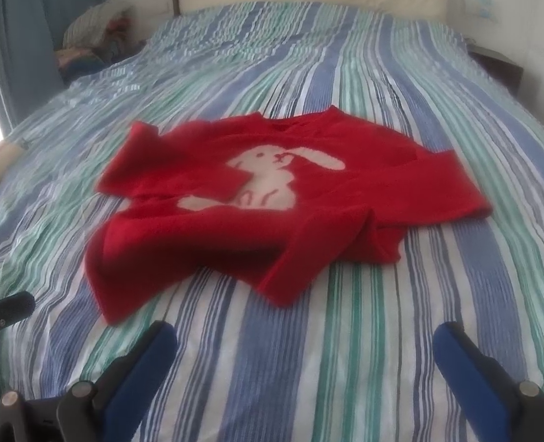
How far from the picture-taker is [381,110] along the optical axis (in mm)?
488

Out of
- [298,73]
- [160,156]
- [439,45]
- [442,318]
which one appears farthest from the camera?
[439,45]

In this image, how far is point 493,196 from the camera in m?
0.32

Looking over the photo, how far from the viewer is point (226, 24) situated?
1336mm

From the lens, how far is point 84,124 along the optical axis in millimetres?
658

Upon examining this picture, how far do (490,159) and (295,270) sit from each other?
0.37 m

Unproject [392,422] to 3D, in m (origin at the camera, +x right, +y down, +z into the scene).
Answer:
(0.083, 0.145, 0.169)

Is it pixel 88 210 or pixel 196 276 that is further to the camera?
pixel 88 210

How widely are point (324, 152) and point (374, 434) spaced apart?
34.5cm

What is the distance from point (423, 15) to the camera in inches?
47.05

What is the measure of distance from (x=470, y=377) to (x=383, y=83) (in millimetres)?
699

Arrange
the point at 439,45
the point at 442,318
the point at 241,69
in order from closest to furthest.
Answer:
the point at 442,318 < the point at 241,69 < the point at 439,45

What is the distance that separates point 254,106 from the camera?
1.824 feet

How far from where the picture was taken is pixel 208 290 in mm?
264

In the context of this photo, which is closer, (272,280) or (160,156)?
(272,280)

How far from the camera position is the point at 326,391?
19.4 centimetres

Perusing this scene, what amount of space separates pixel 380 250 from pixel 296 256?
0.08m

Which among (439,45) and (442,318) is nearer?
(442,318)

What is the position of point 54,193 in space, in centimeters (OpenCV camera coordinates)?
(-38.3, -5.3, 42.8)

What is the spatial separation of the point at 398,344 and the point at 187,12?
6.879ft

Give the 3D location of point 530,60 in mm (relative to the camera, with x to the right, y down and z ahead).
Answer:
(1561, -1056, 1157)

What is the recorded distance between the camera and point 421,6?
1.17 m

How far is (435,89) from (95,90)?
1156mm
